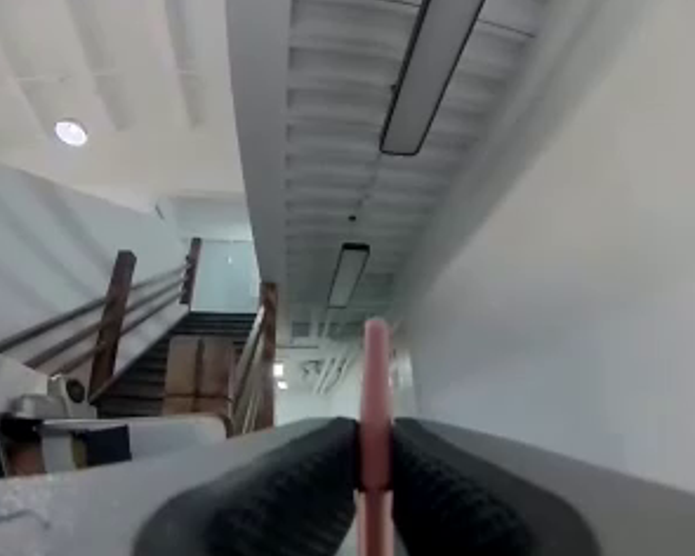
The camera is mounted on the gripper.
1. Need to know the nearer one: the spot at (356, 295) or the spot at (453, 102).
the spot at (453, 102)
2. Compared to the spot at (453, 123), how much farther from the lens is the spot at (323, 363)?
around 3.55 m
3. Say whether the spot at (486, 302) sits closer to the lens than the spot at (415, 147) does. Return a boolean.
false
